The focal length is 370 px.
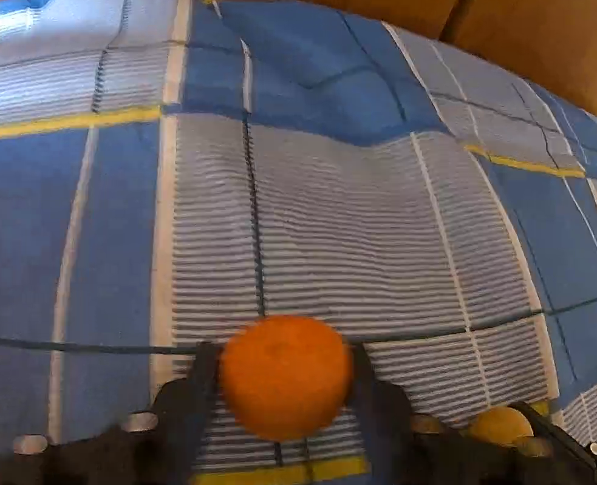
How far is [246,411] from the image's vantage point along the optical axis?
0.10 m

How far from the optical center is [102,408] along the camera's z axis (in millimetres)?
104

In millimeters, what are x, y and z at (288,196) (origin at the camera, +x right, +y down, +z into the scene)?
(-5, -21, 167)

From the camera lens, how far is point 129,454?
62 mm

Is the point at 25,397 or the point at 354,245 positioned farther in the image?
the point at 354,245

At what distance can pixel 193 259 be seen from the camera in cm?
14.1

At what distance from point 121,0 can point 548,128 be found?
36.4 cm

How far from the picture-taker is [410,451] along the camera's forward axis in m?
0.07

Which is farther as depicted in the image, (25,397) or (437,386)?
(437,386)

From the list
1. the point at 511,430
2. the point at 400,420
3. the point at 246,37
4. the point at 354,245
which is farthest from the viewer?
the point at 246,37

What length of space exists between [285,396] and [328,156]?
12.5 cm

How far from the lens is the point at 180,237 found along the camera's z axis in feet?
0.47

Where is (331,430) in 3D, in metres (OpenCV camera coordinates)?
(0.012, 0.066, 0.120)

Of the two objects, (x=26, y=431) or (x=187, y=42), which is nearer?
(x=26, y=431)

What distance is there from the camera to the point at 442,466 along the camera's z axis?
0.203ft

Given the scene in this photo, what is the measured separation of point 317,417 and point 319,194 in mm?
102

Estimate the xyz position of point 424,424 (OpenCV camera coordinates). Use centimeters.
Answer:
(3.1, 4.3, 7.8)

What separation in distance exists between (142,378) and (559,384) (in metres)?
0.19

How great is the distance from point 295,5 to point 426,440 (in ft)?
0.92

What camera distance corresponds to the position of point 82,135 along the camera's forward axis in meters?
0.15

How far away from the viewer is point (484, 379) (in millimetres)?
144

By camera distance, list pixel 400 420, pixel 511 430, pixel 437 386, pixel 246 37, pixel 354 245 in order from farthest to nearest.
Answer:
pixel 246 37 > pixel 354 245 > pixel 437 386 > pixel 511 430 > pixel 400 420

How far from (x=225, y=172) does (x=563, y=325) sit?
20.2cm
